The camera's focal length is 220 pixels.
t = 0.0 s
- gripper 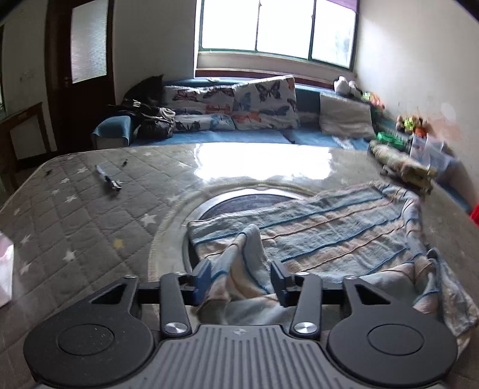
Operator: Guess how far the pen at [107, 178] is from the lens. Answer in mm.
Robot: 364 millimeters
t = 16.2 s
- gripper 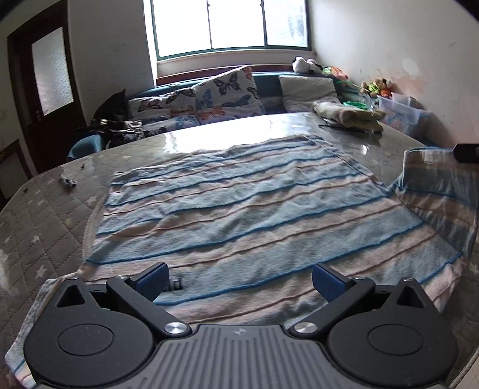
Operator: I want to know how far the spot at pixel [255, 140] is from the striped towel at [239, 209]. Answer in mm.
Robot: 242 millimeters
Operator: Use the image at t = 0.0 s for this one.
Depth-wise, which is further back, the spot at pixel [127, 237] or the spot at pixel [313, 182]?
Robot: The spot at pixel [313, 182]
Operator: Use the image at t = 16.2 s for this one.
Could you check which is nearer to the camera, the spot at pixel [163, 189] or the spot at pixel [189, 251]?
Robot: The spot at pixel [189, 251]
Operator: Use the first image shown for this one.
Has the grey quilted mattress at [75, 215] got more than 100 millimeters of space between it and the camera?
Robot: Yep
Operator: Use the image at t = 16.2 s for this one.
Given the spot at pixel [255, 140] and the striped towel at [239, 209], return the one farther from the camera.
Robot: The spot at pixel [255, 140]
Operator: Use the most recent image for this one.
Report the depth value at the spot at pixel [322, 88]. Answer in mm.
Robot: 1841 millimeters
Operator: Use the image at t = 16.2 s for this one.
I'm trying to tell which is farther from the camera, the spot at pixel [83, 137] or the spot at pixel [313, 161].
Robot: The spot at pixel [83, 137]
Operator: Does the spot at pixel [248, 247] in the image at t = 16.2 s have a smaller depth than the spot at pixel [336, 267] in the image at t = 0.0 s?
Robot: Yep
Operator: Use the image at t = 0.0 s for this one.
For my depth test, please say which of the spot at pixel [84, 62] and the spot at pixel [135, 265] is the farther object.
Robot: The spot at pixel [84, 62]
